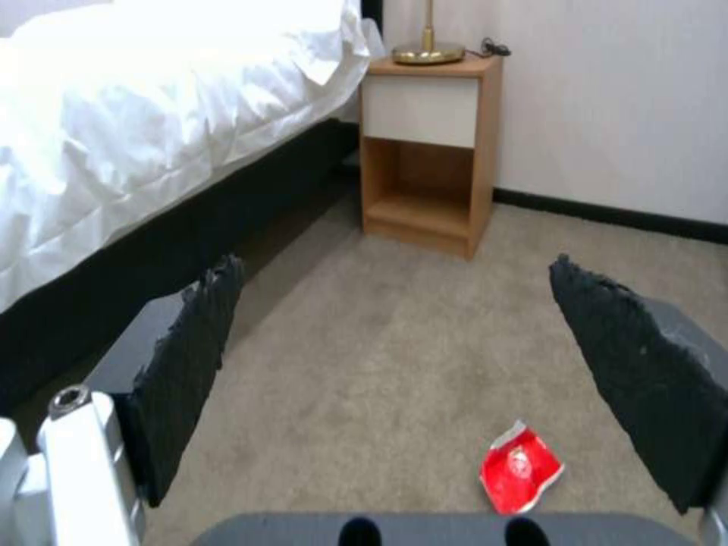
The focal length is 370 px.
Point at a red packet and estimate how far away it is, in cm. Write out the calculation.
Position in the image: (519, 467)
Edge pixels: (489, 498), (544, 443)
Span in pixels = √((544 - 489)² + (498 - 443)²) = 78 px
Real span ≈ 14.3 cm
Depth = focal length × real span / span in pixels = 370 × 14.3 / 78 = 67.8 cm
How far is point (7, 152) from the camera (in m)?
0.49
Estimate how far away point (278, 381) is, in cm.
87.3
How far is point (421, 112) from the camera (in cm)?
109.1
